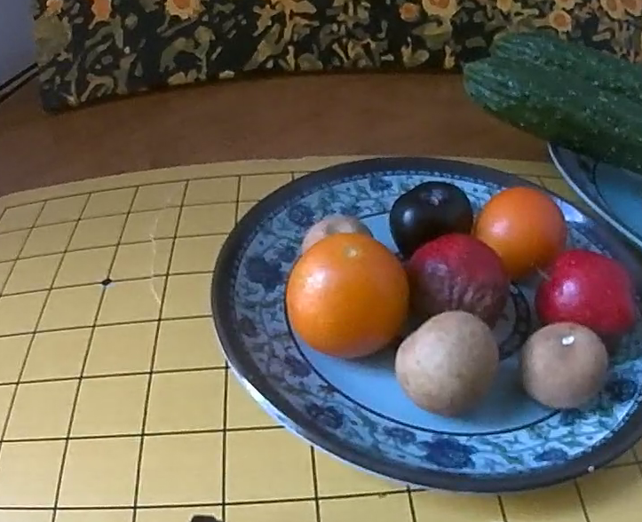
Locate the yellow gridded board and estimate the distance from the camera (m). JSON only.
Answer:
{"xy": [59, 408], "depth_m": 0.143}

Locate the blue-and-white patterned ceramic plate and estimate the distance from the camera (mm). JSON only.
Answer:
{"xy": [625, 408], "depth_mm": 130}

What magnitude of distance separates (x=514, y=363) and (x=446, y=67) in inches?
10.83

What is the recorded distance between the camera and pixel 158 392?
0.484ft

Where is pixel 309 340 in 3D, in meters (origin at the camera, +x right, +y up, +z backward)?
(-0.003, -0.021, -0.140)

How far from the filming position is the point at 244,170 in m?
0.243

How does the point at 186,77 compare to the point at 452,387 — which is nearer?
the point at 452,387

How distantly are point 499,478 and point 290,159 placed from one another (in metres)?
0.178

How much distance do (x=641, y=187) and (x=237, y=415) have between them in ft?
0.733

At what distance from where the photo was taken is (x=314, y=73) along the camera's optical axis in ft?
1.166

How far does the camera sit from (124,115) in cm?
31.5

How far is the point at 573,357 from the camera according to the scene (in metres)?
0.126

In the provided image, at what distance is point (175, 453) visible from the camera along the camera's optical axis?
0.132 m

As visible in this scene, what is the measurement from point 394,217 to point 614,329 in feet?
0.250

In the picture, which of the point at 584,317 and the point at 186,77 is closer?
the point at 584,317

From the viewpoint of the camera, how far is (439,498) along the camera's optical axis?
4.80 inches

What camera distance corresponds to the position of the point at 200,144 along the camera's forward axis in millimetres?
276

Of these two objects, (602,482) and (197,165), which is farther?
(197,165)

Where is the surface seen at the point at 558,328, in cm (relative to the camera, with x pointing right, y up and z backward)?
(6.2, -1.6, -13.2)

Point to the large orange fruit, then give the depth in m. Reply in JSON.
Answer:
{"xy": [345, 295], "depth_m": 0.134}
